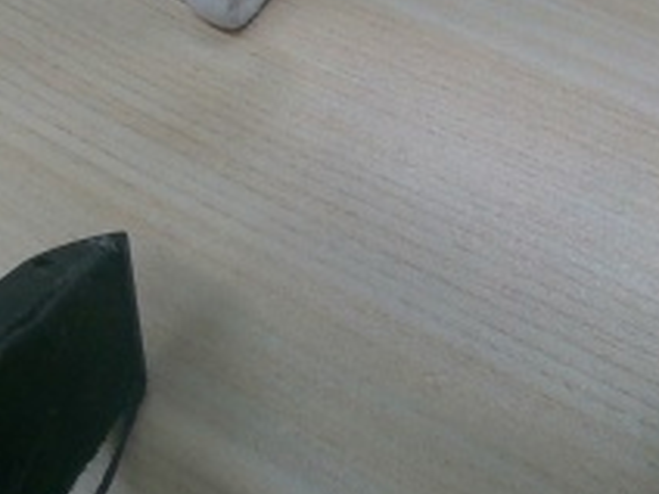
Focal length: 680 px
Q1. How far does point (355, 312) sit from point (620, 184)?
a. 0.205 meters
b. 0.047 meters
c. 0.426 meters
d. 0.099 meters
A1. b. 0.047 meters

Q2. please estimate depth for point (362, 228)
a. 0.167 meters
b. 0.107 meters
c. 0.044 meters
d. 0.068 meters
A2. b. 0.107 meters

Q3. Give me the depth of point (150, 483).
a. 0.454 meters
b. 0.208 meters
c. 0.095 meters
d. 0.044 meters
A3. c. 0.095 meters

